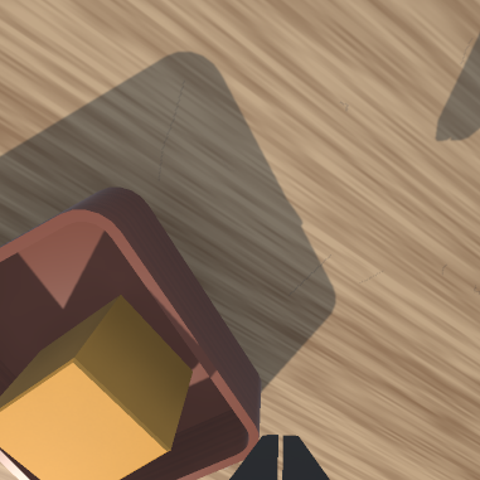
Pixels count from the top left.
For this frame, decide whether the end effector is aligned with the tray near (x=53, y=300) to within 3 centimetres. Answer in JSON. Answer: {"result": false}
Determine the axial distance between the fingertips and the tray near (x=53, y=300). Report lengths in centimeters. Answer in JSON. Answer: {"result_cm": 4.4}
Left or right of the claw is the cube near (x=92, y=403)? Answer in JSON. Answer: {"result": "left"}
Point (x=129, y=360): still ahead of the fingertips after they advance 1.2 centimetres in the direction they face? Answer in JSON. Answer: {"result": true}
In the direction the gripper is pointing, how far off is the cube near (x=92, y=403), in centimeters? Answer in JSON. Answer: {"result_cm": 0.8}
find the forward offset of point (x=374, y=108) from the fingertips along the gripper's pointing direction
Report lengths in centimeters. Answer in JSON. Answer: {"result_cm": 4.8}
